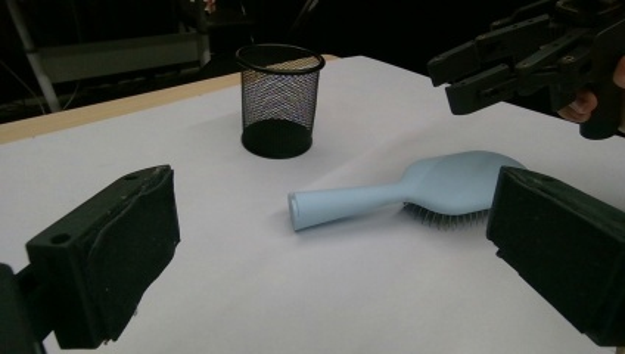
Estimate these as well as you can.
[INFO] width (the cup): 75 mm
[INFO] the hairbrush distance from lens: 271 mm
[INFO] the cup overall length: 128 mm
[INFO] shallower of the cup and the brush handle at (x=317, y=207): The brush handle
